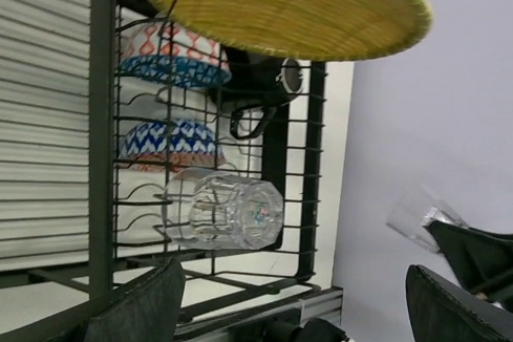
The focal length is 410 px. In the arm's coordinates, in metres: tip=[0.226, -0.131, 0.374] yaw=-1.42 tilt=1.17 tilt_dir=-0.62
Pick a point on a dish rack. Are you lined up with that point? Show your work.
Dish rack: pixel (67, 218)
Spot straight below the gripper: (89, 232)
Offset right in the picture ≈ 0.105 m (measured parallel to the ground, though from here the point appears left of the landing spot)
Offset up in the picture ≈ -0.026 m (measured parallel to the ground, though from here the point appears above the landing spot)
Picture right, in the arm's axes = (cos(yaw), sin(yaw)) = (cos(-1.42), sin(-1.42)) = (0.150, -0.989)
Picture up, in the arm's axes = (-sin(yaw), cos(yaw)) = (0.989, 0.150)
Move = offset right × picture right + offset up × picture up = 0.105 × (0.150, -0.989) + (-0.026) × (0.989, 0.150) = (-0.010, -0.108) m
New position = tip + move = (0.226, -0.131) + (-0.010, -0.108) = (0.216, -0.239) m
Distance to move = √((-0.010)² + (-0.108)²) = 0.108 m
Lined up (within 0.02 m)? 0.108 ≥ 0.02, so no
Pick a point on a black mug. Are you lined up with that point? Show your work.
Black mug: pixel (265, 83)
Spot straight below the gripper: (89, 232)
Offset right in the picture ≈ 0.296 m
Offset up in the picture ≈ 0.129 m
Picture right, in the arm's axes = (cos(yaw), sin(yaw)) = (cos(-1.42), sin(-1.42)) = (0.150, -0.989)
Picture up, in the arm's axes = (-sin(yaw), cos(yaw)) = (0.989, 0.150)
Move = offset right × picture right + offset up × picture up = 0.296 × (0.150, -0.989) + 0.129 × (0.989, 0.150) = (0.172, -0.273) m
New position = tip + move = (0.226, -0.131) + (0.172, -0.273) = (0.398, -0.404) m
Distance to move = √(0.172² + (-0.273)²) = 0.323 m
Lined up (within 0.02 m)? 0.323 ≥ 0.02, so no
